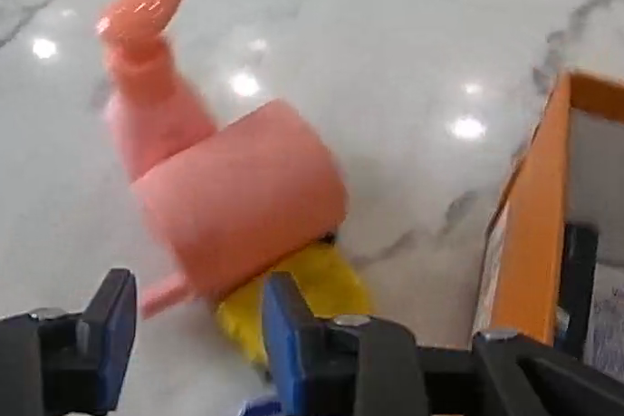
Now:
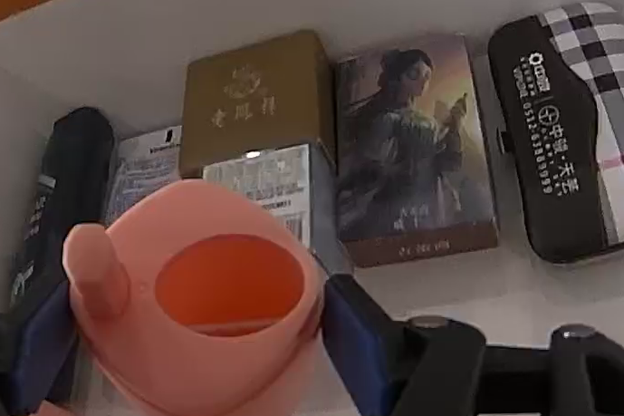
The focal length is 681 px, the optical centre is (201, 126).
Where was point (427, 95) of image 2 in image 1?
out of view
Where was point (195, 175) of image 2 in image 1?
out of view
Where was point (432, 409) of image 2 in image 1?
on the gripper
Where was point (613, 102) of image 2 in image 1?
out of view
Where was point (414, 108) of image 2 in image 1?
out of view
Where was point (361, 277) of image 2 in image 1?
out of view
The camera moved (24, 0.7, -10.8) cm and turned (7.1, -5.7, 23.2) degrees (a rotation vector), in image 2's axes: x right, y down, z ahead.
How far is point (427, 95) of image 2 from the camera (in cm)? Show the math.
Same point in image 1: out of view, so can't triangulate
Depth: about 25.1 cm
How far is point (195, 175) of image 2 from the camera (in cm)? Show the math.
Same point in image 1: out of view, so can't triangulate
Depth: about 25.7 cm
